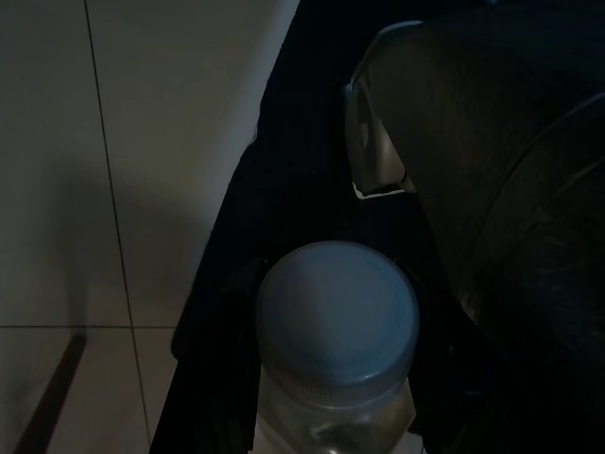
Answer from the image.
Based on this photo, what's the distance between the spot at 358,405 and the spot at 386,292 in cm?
2.4

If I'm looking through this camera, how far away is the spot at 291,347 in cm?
7.8

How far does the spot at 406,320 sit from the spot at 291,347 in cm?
2.5

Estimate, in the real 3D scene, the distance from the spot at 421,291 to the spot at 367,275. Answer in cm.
1.2

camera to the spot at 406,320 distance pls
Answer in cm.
8.0

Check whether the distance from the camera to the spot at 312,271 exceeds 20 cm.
no

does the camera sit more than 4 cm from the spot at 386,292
yes

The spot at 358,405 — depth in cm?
7.5

